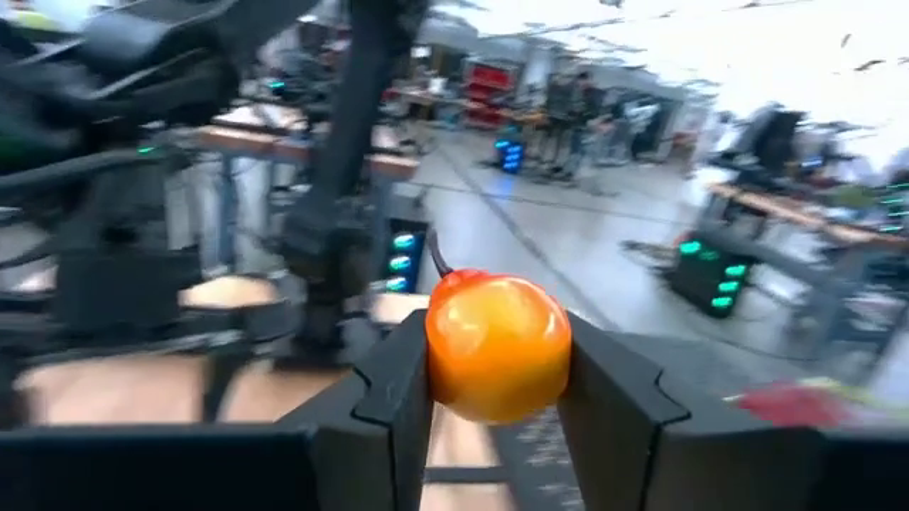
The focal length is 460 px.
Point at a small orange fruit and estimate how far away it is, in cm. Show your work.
Position in the image: (497, 345)
Edges: (425, 327), (571, 332)
Size in pixels = √((571 − 425)² + (332 − 327)²) = 146 px
Actual size ≈ 2.9 cm
Depth = focal length × actual size ÷ size in pixels = 460 × 2.9 ÷ 146 = 9.1 cm
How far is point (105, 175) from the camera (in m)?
0.241
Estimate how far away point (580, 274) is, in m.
3.413
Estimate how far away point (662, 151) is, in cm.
558.2
